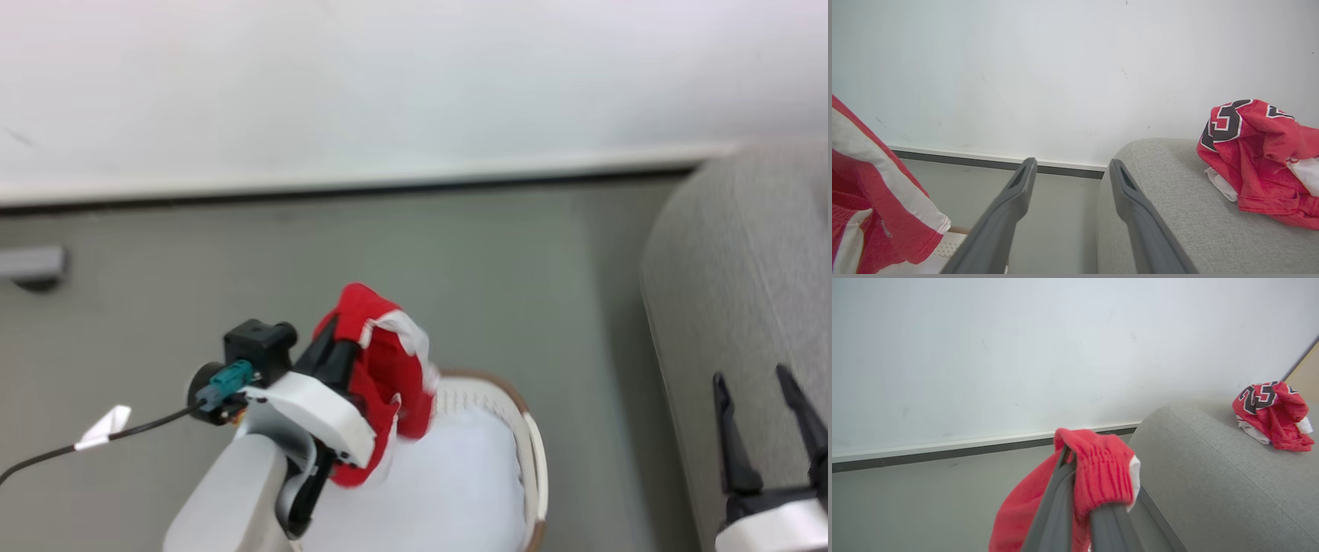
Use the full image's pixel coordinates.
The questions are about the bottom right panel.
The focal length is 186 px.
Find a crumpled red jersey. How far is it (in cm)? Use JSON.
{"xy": [1273, 415], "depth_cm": 37.2}
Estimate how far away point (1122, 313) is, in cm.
51.8
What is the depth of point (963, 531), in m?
0.456
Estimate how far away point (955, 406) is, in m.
0.509
